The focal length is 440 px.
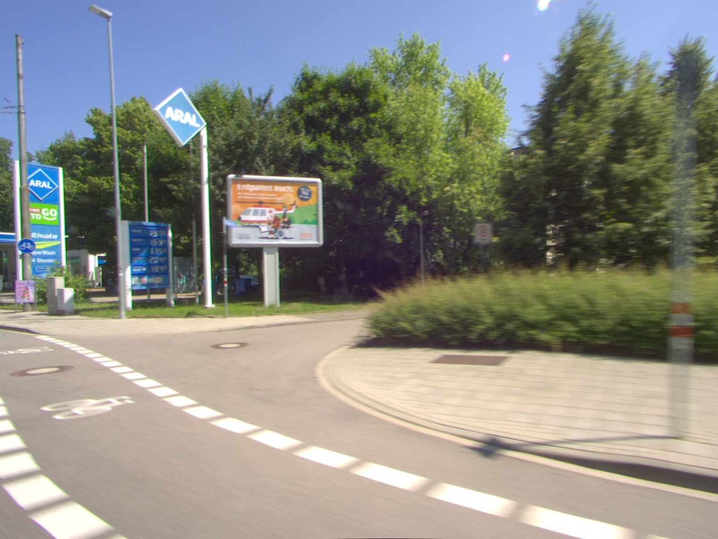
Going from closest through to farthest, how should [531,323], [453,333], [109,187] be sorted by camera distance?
[531,323] < [453,333] < [109,187]

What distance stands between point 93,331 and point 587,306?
1320cm

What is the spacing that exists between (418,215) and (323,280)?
35.0 feet

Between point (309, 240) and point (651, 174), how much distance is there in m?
12.9

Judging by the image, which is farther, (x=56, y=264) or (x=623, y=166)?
(x=56, y=264)

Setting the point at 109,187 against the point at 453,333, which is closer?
the point at 453,333

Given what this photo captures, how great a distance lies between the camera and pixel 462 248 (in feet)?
90.7

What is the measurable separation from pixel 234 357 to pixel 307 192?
11.6 metres

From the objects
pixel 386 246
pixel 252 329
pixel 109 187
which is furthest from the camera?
pixel 109 187

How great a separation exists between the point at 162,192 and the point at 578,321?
66.1ft

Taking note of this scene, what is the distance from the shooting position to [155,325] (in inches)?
563

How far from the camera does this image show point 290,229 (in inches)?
753

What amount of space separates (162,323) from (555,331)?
40.0ft

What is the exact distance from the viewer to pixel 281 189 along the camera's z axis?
19039 millimetres

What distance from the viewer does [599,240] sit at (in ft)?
34.4

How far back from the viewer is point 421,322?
881 cm

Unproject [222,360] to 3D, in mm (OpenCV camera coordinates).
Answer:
(-2543, 1644, 8393)

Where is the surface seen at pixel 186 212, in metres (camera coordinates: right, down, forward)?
(-7.53, -2.39, 19.86)

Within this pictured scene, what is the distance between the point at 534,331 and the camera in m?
7.61

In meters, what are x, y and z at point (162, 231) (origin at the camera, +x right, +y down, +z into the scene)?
(-8.18, -1.52, 19.06)

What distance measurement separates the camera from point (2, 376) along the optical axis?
724 centimetres

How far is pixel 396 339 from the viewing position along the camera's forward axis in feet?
31.2

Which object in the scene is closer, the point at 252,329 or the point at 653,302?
the point at 653,302
